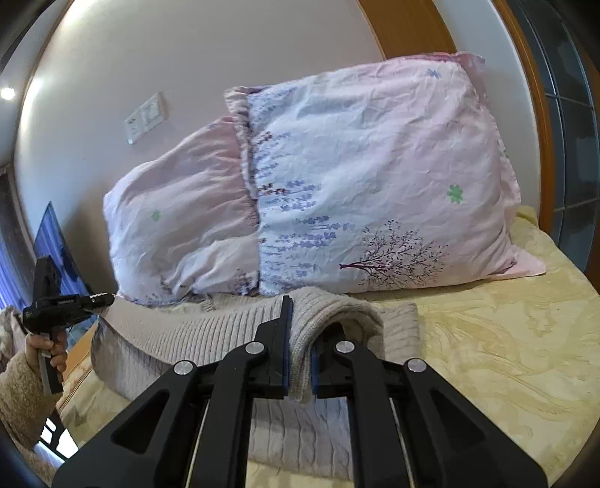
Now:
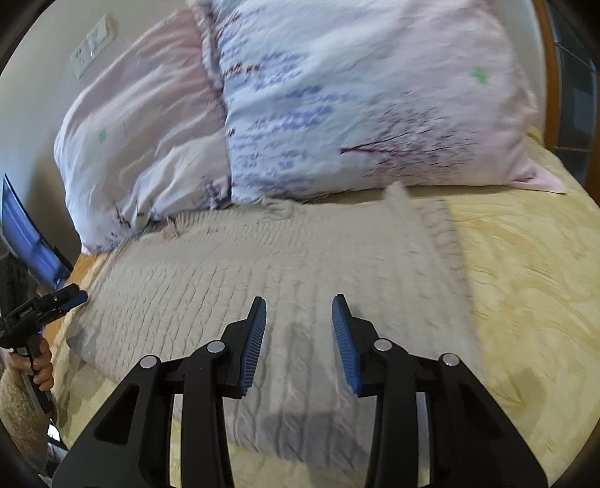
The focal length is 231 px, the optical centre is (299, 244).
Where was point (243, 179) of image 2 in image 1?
[269, 279]
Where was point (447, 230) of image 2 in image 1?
[410, 328]
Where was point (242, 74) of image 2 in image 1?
[272, 194]
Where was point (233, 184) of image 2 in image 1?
[262, 279]
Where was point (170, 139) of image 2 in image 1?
[213, 233]
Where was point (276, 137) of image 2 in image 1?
[295, 251]
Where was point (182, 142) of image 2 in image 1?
[223, 238]
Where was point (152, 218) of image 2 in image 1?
[192, 291]
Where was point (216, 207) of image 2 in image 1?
[246, 294]
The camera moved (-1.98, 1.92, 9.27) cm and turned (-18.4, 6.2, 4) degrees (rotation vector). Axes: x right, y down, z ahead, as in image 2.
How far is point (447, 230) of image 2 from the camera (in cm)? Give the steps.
Same point in image 1: (410, 328)
Lens distortion: too large to triangulate
Estimated depth: about 15.6 cm
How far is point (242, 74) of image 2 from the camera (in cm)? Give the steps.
Same point in image 1: (272, 194)
Lens distortion: too large to triangulate
Estimated depth: about 21.1 cm
